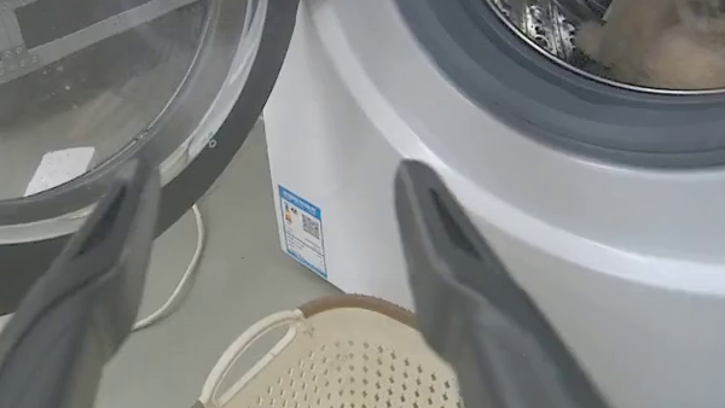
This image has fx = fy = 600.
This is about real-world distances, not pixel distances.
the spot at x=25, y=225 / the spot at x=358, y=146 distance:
299 mm
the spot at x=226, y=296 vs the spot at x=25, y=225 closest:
the spot at x=25, y=225
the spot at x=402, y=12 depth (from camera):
471 mm
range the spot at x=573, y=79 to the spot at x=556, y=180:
85 mm
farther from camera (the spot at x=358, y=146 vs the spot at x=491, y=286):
the spot at x=358, y=146
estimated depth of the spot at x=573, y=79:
482 mm
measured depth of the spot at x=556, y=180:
460 mm
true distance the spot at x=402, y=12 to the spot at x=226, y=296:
439 mm
